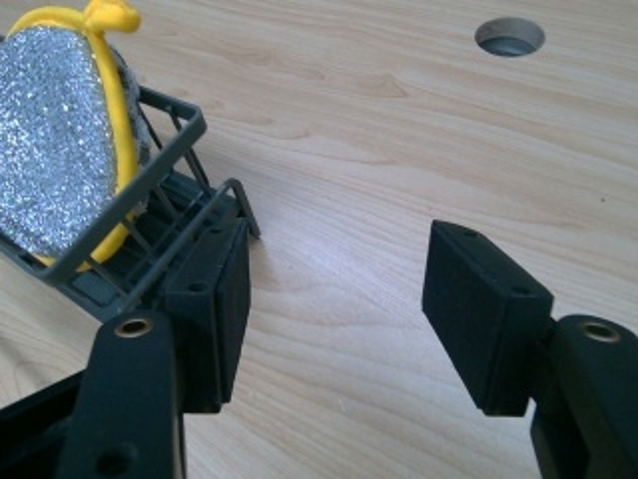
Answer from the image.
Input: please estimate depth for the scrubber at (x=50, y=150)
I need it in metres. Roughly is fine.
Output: Around 0.18 metres
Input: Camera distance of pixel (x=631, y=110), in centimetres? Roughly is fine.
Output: Around 28 centimetres
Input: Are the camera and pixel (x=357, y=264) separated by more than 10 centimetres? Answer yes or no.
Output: Yes
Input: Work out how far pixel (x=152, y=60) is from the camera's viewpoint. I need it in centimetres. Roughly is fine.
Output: Around 38 centimetres
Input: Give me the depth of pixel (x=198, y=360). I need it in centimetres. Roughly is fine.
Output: Around 8 centimetres
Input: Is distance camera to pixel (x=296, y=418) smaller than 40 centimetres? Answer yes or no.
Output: Yes
